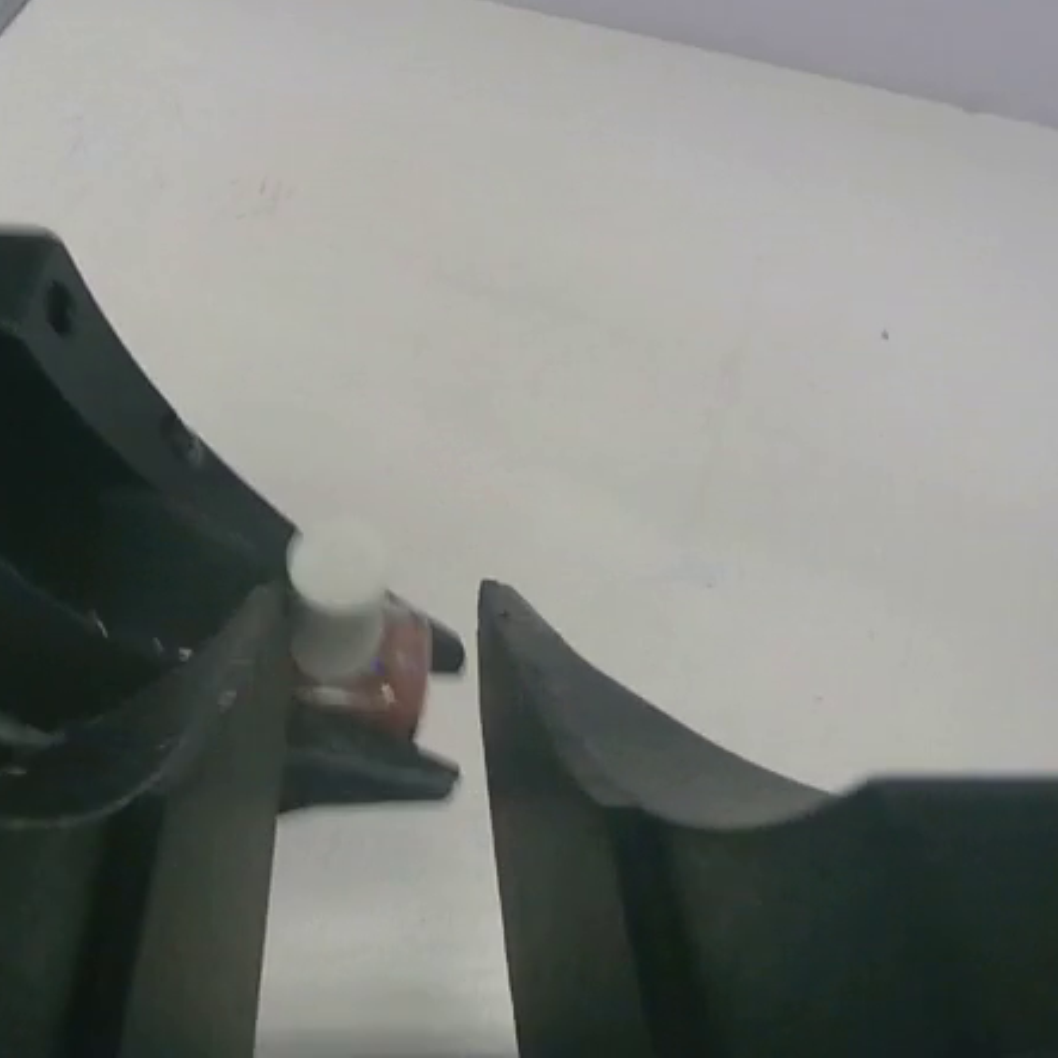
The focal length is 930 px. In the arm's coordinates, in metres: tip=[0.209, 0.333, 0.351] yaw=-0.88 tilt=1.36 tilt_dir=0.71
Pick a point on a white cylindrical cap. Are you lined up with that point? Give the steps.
White cylindrical cap: at (335, 562)
Spot straight below the gripper: (383, 607)
Gap right in the image ≈ -0.007 m
Gap up in the image ≈ 0.004 m
Image right, in the arm's axes = (cos(yaw), sin(yaw)) = (cos(-0.88), sin(-0.88)) = (0.637, -0.771)
Image up, in the arm's axes = (-sin(yaw), cos(yaw)) = (0.771, 0.637)
Move = gap right × image right + gap up × image up = -0.007 × (0.637, -0.771) + 0.004 × (0.771, 0.637) = (-0.001, 0.008) m
Target = tip + move = (0.209, 0.333) + (-0.001, 0.008) = (0.208, 0.341) m
Distance to move = √((-0.001)² + 0.008²) = 0.008 m
Lined up (within 0.02 m)? 0.008 < 0.02, so yes
